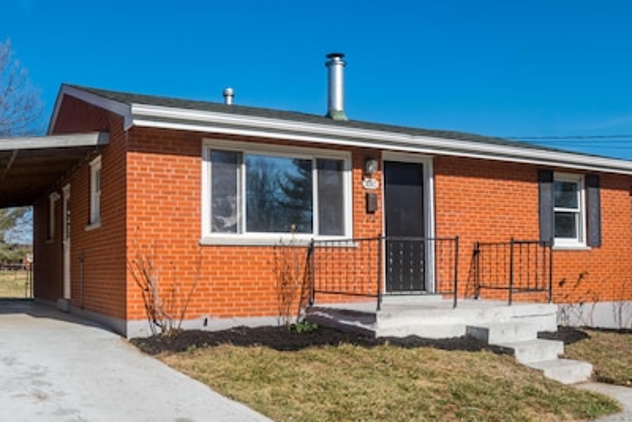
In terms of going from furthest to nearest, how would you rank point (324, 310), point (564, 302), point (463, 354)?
point (564, 302) > point (324, 310) > point (463, 354)

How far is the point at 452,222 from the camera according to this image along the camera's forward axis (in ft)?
36.7

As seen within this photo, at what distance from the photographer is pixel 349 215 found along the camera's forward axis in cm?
1002

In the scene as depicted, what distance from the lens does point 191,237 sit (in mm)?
8640

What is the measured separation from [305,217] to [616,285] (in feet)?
22.6

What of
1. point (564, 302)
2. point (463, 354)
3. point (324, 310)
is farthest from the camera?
point (564, 302)

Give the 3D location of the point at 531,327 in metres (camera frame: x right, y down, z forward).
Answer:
(2.68, 1.46, 9.02)

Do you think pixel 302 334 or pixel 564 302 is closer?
pixel 302 334

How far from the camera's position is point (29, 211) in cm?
2930

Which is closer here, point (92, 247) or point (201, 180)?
point (201, 180)

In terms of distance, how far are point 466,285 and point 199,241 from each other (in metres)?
4.71

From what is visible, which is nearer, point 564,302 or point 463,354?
point 463,354

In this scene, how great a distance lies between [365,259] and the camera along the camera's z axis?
1013 cm

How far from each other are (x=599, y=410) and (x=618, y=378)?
1954 millimetres

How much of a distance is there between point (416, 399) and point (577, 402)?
5.36 feet

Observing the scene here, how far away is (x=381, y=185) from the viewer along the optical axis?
10427mm

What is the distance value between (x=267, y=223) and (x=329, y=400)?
3.75 meters

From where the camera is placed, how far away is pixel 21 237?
30195 millimetres

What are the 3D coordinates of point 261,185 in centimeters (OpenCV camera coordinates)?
(-73, -34, 930)

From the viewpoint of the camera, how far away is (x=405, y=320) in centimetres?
843

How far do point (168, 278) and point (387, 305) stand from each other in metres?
2.88

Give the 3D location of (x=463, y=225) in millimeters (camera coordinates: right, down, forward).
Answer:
(2320, 227, 11326)

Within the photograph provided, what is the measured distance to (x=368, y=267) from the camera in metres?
10.2
